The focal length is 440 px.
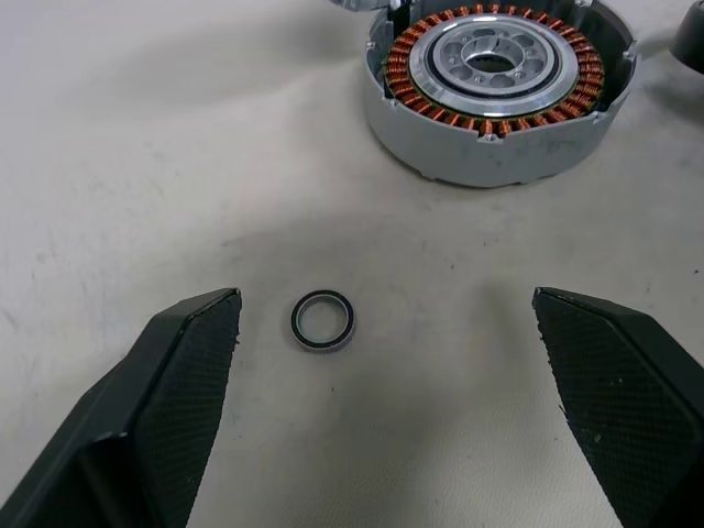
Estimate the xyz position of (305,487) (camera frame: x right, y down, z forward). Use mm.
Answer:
(-11, 55, 108)

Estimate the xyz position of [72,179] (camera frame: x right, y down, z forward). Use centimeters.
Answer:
(-10.7, -3.3, 16.7)

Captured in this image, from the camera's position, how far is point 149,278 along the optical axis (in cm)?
14.2

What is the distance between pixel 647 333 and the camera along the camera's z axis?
7.1 centimetres

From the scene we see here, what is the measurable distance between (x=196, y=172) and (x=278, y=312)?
0.069 meters

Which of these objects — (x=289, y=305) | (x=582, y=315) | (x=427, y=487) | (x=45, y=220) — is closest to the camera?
(x=582, y=315)

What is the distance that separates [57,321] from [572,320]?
145mm

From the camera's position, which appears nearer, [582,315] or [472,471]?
[582,315]

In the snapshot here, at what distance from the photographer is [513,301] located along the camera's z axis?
128 millimetres

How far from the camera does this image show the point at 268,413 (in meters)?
0.118

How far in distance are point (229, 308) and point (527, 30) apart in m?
0.148

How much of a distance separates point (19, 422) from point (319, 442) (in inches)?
3.33

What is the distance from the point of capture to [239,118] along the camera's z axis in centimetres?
17.9

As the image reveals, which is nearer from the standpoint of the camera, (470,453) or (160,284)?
(470,453)

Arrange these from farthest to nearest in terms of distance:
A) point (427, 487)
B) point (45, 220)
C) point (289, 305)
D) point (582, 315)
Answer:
point (45, 220), point (289, 305), point (427, 487), point (582, 315)

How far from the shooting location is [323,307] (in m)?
0.133

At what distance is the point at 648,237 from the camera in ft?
0.448

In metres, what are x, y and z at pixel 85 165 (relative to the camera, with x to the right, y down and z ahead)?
(-0.104, -0.040, 0.171)

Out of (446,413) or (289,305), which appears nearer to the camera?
(446,413)

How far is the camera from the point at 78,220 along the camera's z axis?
0.157 meters

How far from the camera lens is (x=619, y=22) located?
149 mm

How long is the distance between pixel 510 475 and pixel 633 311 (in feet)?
0.169

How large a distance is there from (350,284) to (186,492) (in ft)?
0.254
